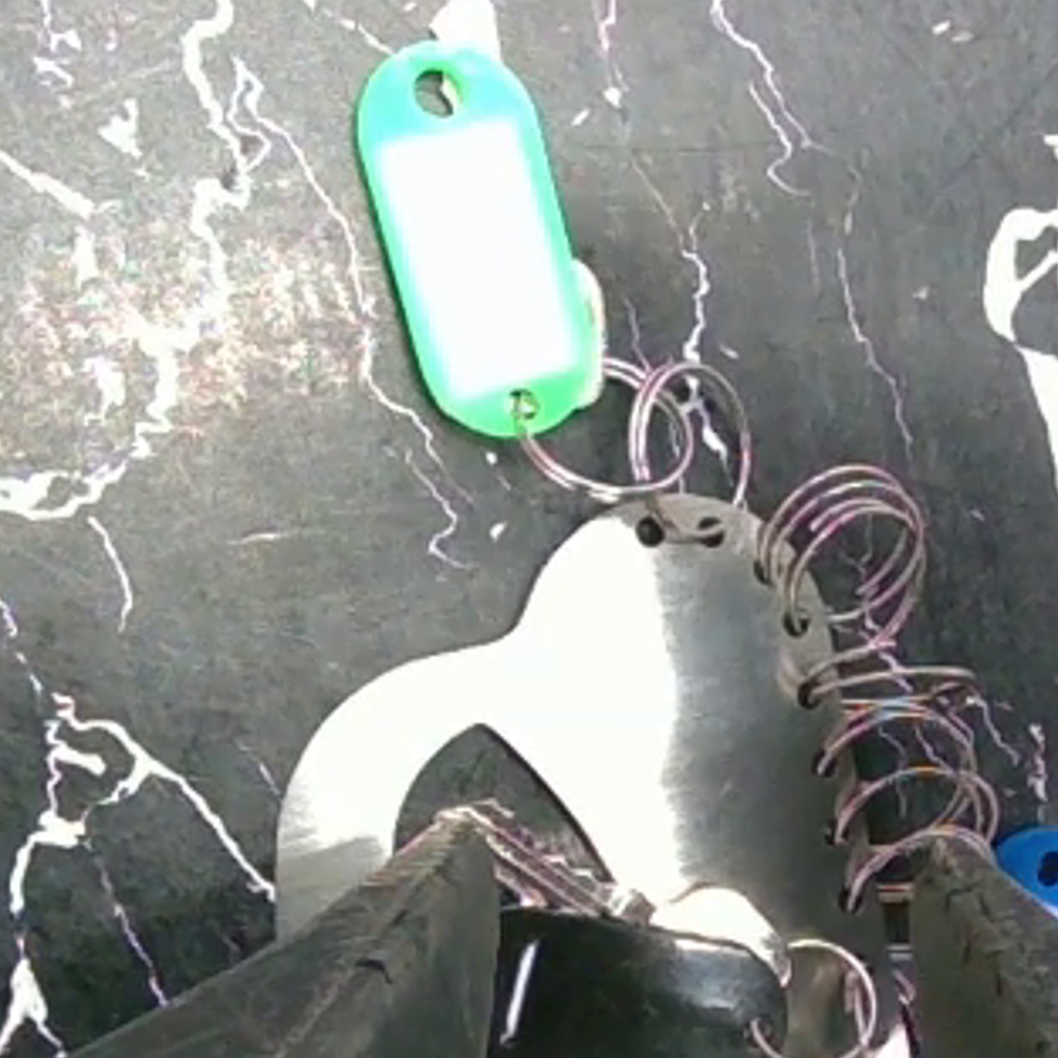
The length of the green tag is what? [cm]

4.8

How far should the jaws open to grab the green tag? [cm]

2.2

For this image, determine the depth of the green tag. [cm]

17.9

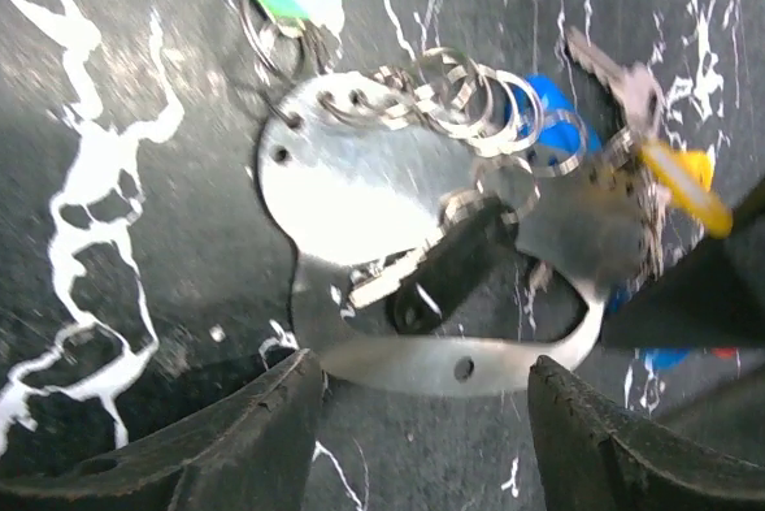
The length of the black-tagged key is what? [cm]

5.2

For this image, determine the depth of the black-tagged key. [cm]

17.0

